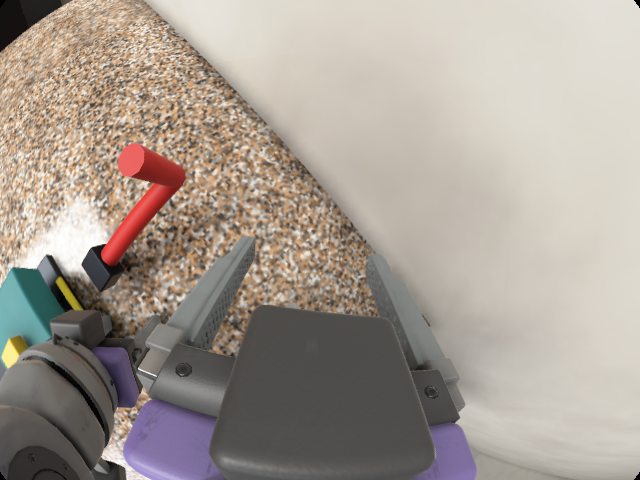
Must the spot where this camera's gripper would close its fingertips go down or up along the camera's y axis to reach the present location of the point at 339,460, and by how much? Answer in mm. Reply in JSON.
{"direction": "down", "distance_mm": 16}

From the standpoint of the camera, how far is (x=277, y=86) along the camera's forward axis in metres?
0.255

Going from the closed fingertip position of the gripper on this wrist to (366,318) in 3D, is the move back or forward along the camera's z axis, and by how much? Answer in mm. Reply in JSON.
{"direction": "back", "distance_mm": 119}

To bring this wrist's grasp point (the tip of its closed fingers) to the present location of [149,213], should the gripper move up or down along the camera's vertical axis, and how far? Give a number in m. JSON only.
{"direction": "up", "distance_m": 0.036}

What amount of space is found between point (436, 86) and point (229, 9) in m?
0.273

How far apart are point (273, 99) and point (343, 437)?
33.9cm

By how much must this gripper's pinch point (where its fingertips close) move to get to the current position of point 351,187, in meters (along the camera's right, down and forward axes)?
(0.048, -0.081, 0.142)

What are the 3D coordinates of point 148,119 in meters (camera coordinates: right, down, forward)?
(-0.241, -0.170, 0.244)

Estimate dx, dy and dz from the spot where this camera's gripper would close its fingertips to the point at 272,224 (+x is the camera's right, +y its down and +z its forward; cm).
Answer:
(-5.7, -3.2, 14.3)

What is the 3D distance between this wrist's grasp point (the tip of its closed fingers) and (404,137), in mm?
145

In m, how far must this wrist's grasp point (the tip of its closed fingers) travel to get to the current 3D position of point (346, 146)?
0.158

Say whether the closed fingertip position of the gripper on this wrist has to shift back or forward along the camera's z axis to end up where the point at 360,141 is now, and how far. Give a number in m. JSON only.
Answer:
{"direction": "forward", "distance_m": 0.076}

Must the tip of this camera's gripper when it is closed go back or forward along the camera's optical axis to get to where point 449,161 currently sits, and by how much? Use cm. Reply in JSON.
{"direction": "forward", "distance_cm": 2.1}

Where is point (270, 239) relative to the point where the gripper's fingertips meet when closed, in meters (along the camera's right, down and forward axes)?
(-0.059, -0.012, 0.140)

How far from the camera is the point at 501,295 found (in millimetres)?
243

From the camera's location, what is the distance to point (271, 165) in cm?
32.1

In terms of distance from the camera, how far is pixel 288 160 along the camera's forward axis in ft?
1.095

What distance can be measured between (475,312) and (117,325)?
497 mm

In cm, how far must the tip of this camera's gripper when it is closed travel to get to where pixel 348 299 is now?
20.2

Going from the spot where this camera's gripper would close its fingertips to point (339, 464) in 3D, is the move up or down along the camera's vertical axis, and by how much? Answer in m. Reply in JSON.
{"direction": "down", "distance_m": 0.016}
